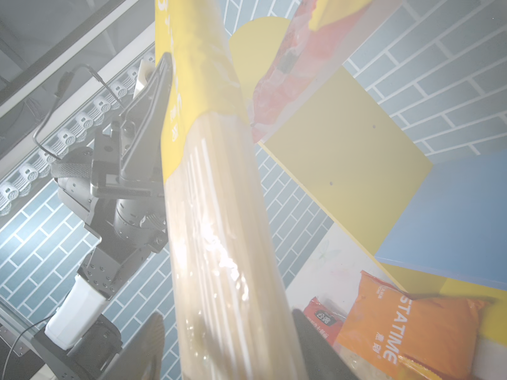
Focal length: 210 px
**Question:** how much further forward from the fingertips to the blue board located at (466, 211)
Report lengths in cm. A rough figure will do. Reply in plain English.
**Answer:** It's 18 cm.

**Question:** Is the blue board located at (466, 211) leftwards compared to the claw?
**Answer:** nope

